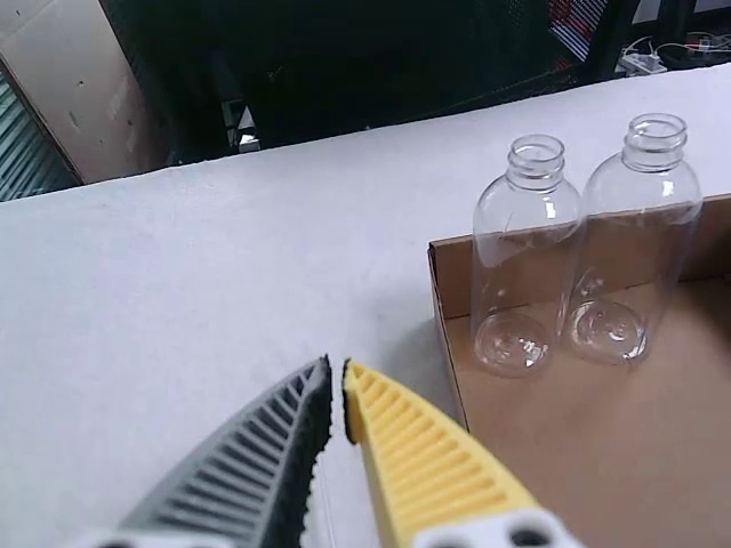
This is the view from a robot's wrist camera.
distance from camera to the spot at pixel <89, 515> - 22.4 centimetres
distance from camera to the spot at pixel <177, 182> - 42.5 centimetres
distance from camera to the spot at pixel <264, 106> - 62.6 centimetres
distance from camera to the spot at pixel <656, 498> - 19.8 centimetres
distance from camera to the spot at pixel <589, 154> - 37.4 centimetres
